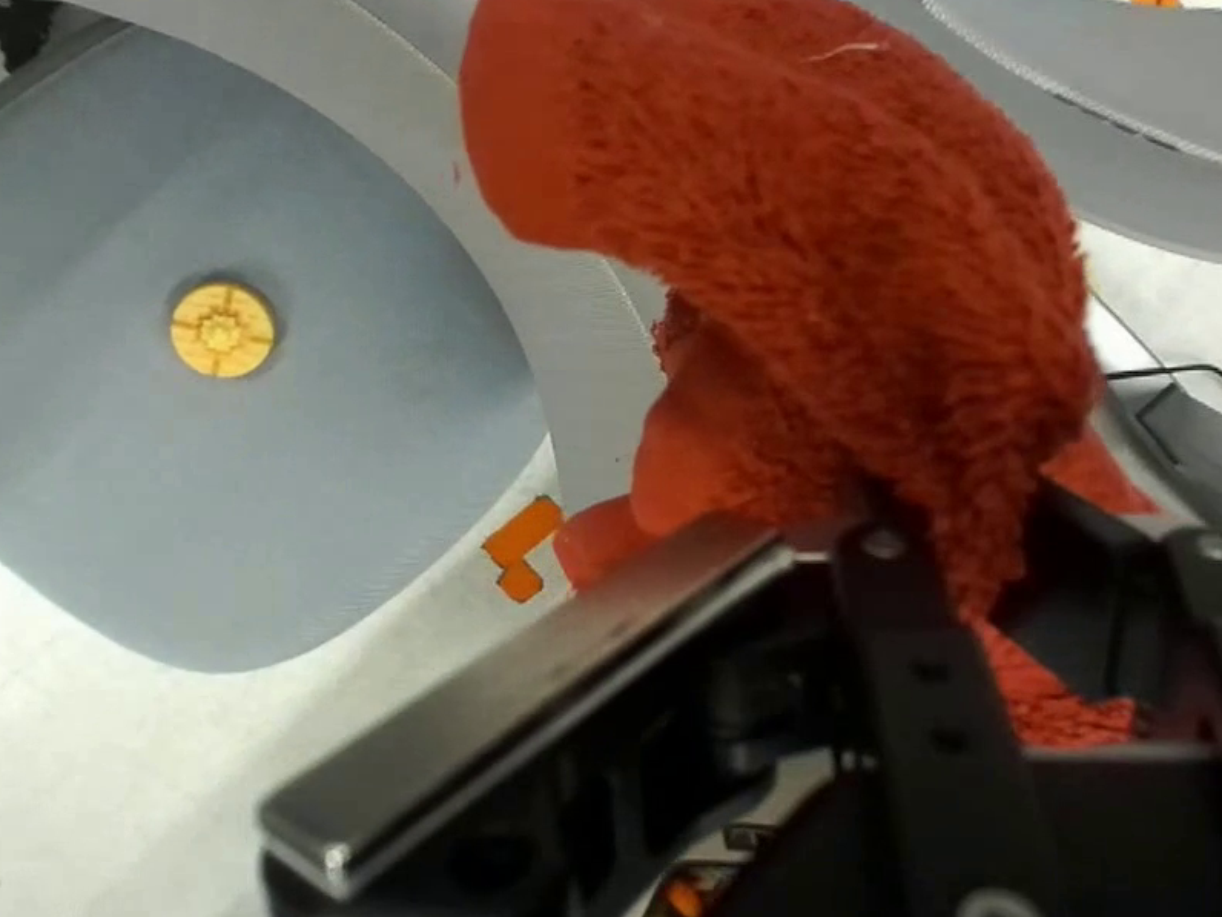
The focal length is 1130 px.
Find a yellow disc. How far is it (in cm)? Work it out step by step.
Pixel: (223, 318)
Edge pixels: (216, 377), (230, 283)
Size in the image = √((230 - 216)² + (377 - 283)²) = 95 px
Physical size ≈ 7.2 cm
Depth = focal length · physical size / size in the image = 1130 · 7.2 / 95 = 85.6 cm
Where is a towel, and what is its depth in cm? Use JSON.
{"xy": [851, 192], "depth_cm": 14.8}
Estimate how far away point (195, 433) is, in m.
0.868
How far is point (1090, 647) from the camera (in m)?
0.135
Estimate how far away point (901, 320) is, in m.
0.147
